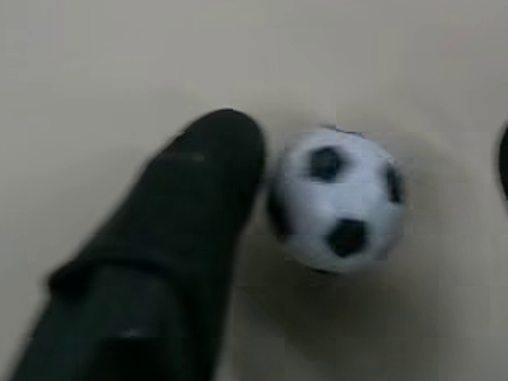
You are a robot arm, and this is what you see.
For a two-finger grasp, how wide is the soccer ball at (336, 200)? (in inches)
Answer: Close to 0.9 in.
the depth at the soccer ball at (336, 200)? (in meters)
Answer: I'd say 0.091 m.
